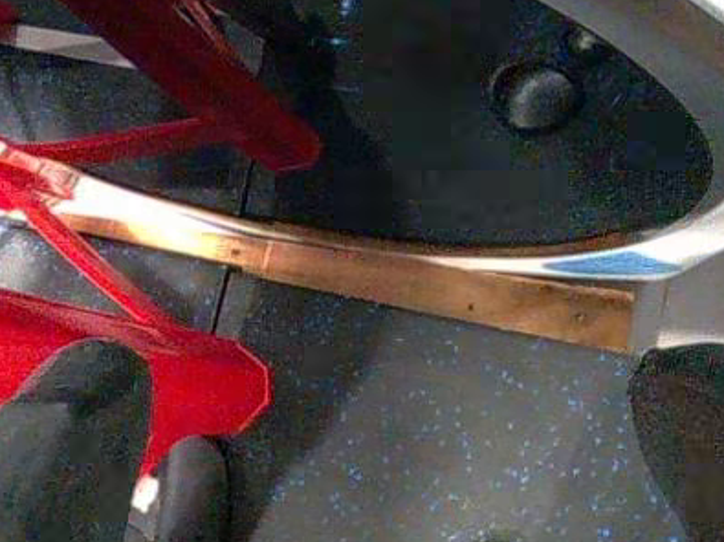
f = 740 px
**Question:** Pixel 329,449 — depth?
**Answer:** 61.3 centimeters.

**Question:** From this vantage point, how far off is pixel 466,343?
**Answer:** 61.5 centimeters.

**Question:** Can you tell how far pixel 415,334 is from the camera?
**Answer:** 62.2 centimeters.

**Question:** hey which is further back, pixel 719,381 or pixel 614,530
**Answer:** Pixel 614,530.

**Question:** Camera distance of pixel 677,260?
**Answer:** 56.3 centimeters.

